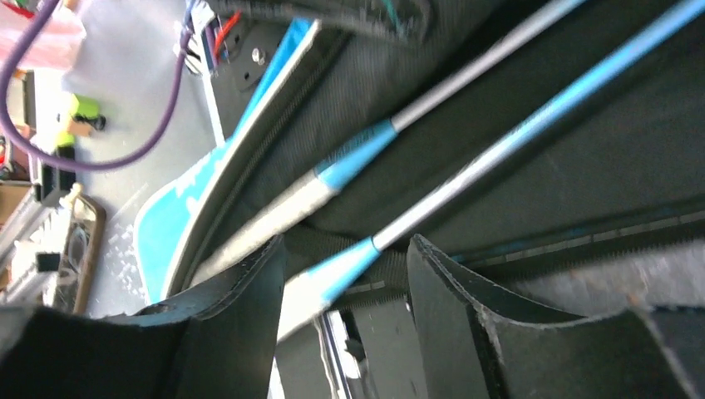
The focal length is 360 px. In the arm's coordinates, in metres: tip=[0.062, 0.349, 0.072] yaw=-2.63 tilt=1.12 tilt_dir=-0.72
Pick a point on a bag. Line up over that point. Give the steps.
Bag: at (595, 194)
Spot straight below the gripper: (412, 242)
Offset right in the picture ~ 0.087 m
Offset up in the picture ~ 0.020 m
Picture right, in the arm's axes = (cos(yaw), sin(yaw)) = (cos(-2.63), sin(-2.63)) = (-0.872, -0.490)
Picture up, in the arm's axes = (-sin(yaw), cos(yaw)) = (0.490, -0.872)
Move = offset right * picture right + offset up * picture up = 0.087 * (-0.872, -0.490) + 0.020 * (0.490, -0.872) = (-0.066, -0.060) m
New position = tip + move = (0.062, 0.349) + (-0.066, -0.060) = (-0.004, 0.289) m
Distance to move = sqrt((-0.066)**2 + (-0.060)**2) = 0.089 m
Lined up before moving (within 0.02 m)? 0.089 >= 0.02, so no
